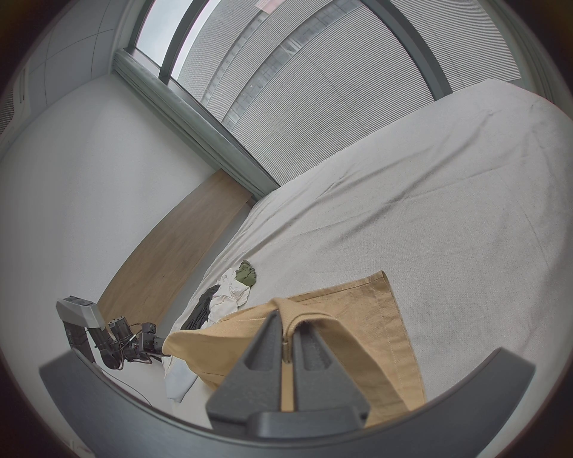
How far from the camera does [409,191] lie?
0.911 ft

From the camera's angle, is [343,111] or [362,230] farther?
[343,111]

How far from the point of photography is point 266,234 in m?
0.691

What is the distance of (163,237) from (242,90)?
1157 mm

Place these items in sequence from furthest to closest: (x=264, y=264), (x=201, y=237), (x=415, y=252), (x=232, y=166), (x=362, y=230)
1. (x=232, y=166)
2. (x=201, y=237)
3. (x=264, y=264)
4. (x=362, y=230)
5. (x=415, y=252)

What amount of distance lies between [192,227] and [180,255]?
22.2cm

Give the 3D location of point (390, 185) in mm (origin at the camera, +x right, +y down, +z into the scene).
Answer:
(262, -110, 334)

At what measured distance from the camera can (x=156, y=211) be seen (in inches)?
35.27

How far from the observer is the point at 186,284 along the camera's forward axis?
87.8 centimetres

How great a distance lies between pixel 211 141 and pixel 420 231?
137.8 centimetres

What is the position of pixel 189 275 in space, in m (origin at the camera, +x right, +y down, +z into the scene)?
(-0.639, 0.300, 0.899)

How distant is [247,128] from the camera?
3.462 ft

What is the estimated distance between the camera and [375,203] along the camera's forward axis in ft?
1.108

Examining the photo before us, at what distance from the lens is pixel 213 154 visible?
1.151 metres

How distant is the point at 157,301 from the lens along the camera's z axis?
0.718m

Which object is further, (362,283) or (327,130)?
(327,130)

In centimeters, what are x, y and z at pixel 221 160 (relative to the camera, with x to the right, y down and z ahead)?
(-54.5, -58.6, 118.7)

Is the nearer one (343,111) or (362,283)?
(362,283)

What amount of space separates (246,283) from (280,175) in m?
1.010

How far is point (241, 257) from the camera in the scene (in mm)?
697

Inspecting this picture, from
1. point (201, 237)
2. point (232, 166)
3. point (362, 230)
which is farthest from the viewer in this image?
point (232, 166)

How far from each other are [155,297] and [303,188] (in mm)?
1095

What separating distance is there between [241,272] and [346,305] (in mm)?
402
